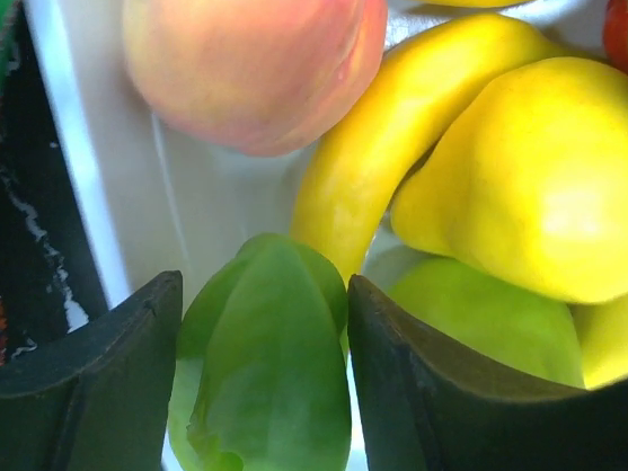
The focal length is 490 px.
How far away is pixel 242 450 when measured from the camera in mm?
118

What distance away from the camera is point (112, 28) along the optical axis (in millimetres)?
128

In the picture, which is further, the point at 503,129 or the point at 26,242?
the point at 26,242

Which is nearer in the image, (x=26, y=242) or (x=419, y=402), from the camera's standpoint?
(x=419, y=402)

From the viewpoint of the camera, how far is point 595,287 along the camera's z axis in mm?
140

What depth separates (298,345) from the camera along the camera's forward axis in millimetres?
123

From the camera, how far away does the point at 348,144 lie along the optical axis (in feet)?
0.548

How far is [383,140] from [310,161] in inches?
1.15

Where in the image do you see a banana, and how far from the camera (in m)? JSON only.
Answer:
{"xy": [388, 143], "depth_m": 0.165}

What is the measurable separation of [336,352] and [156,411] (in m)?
0.047

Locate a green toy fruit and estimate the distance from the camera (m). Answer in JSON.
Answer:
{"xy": [270, 369], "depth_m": 0.121}

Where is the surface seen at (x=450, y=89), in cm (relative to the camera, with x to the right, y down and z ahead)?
(4.3, -4.6, 15.7)

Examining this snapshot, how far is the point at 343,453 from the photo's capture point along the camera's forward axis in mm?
128

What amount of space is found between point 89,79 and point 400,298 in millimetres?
130

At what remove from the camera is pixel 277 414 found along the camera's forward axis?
0.393 feet

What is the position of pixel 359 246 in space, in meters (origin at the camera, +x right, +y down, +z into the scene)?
(0.016, 0.004, 0.183)

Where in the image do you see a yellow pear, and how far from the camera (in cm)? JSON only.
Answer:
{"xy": [546, 177], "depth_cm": 12.9}

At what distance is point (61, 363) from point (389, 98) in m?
0.126

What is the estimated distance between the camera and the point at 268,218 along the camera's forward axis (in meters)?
0.208

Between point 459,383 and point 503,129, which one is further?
point 503,129
